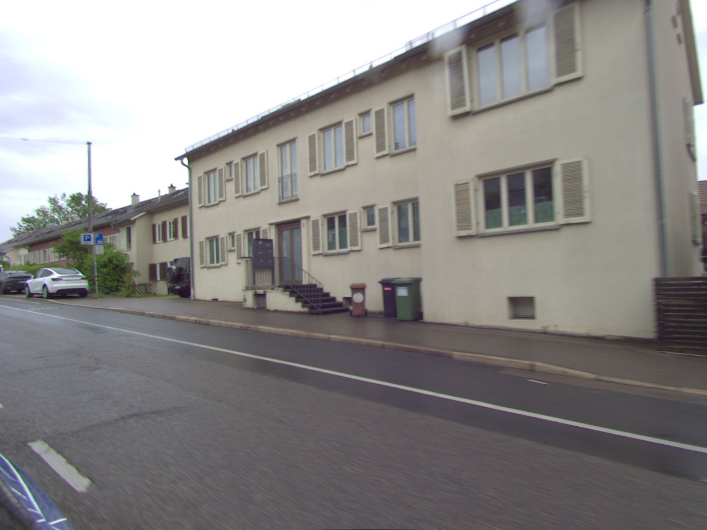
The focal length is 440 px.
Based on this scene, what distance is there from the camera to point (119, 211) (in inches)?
1739

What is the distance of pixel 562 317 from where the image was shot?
329 inches

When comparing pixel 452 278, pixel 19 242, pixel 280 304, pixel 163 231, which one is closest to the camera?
pixel 452 278

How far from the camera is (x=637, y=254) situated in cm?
747

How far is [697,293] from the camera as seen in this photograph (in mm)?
6372

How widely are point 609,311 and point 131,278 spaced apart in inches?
1070

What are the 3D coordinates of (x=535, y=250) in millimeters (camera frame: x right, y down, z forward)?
(3650, -289, 8685)

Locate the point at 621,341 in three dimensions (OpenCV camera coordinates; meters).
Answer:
(4.72, 1.31, 7.56)

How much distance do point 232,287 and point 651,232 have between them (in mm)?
14983

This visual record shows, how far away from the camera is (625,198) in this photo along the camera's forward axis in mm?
7579

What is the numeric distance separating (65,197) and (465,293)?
82.1 metres

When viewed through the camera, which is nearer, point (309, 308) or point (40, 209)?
point (309, 308)

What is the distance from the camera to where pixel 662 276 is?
7.09 meters

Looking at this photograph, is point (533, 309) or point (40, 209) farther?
point (40, 209)

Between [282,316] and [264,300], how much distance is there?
52.8 inches

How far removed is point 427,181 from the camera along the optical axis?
410 inches

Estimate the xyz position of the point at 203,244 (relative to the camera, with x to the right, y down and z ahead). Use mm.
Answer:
(-6608, -854, 19741)

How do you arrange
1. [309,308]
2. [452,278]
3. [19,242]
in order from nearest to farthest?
[452,278] < [309,308] < [19,242]

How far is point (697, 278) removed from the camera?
6.41m

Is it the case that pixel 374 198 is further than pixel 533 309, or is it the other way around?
pixel 374 198

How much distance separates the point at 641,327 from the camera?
742 cm

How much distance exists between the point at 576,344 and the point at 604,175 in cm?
305

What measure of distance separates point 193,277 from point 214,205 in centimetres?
345
